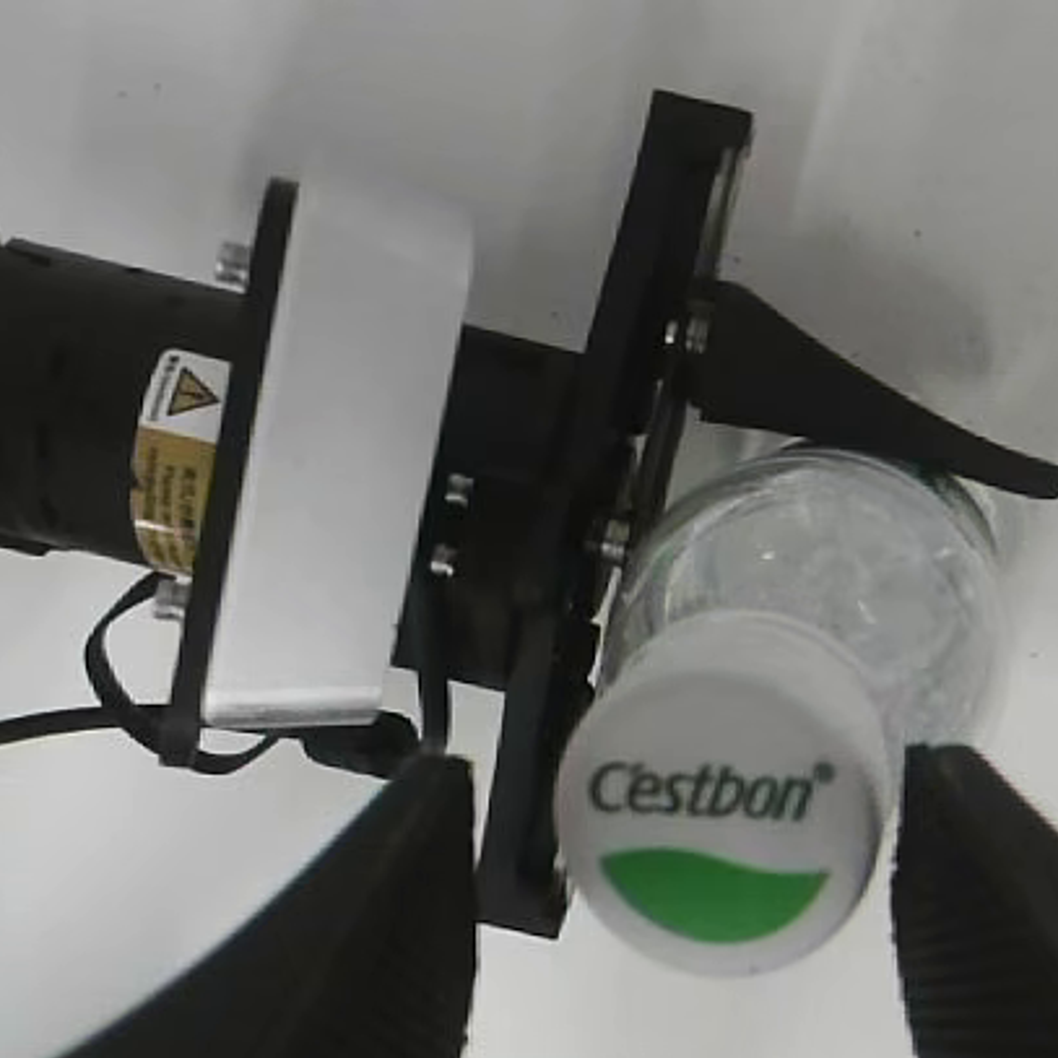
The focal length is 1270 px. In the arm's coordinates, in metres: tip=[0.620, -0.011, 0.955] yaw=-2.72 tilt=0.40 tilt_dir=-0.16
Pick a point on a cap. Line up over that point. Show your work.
Cap: pixel (721, 833)
Where the gripper would land: (688, 843)
Offset right in the picture ≈ 0.005 m
Offset up in the picture ≈ 0.003 m
Picture right, in the arm's axes = (cos(yaw), sin(yaw)) = (cos(-2.72), sin(-2.72)) = (-0.912, -0.409)
Picture up, in the arm's axes = (-sin(yaw), cos(yaw)) = (0.409, -0.912)
Move = offset right * picture right + offset up * picture up = 0.005 * (-0.912, -0.409) + 0.003 * (0.409, -0.912) = (-0.003, -0.005) m
Target = tip + move = (0.620, -0.011) + (-0.003, -0.005) = (0.617, -0.016) m
Length of the move = sqrt((-0.003)^2 + (-0.005)^2) = 0.006 m
Lined up before the move (within 0.02 m)? 0.006 < 0.02, so yes
